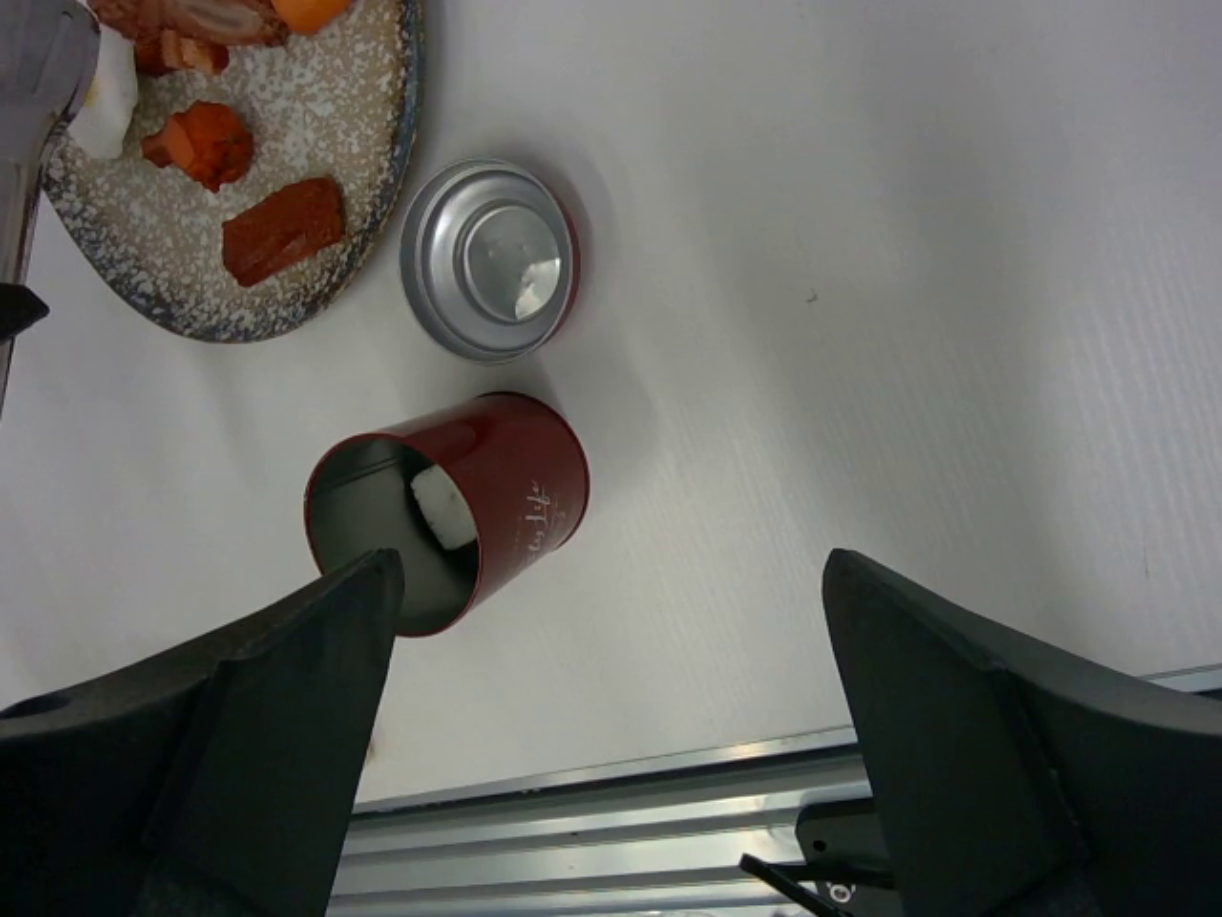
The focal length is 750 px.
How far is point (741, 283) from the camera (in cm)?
31.4
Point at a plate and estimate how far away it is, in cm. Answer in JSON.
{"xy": [329, 104], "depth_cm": 35.7}
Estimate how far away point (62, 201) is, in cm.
42.3
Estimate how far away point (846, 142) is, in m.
0.286
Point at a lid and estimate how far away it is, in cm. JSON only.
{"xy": [489, 247], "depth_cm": 35.2}
